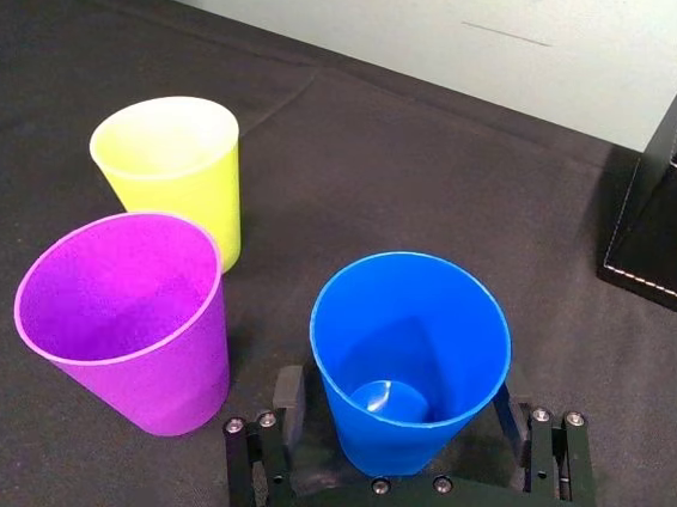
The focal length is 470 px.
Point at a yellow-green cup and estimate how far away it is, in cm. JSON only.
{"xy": [164, 153], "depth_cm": 24.1}
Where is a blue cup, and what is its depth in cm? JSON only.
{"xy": [410, 340], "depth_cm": 18.7}
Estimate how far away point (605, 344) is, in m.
0.244
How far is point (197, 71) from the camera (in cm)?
41.5
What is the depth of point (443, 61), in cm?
68.8
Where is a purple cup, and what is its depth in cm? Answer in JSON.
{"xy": [119, 304], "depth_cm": 19.2}
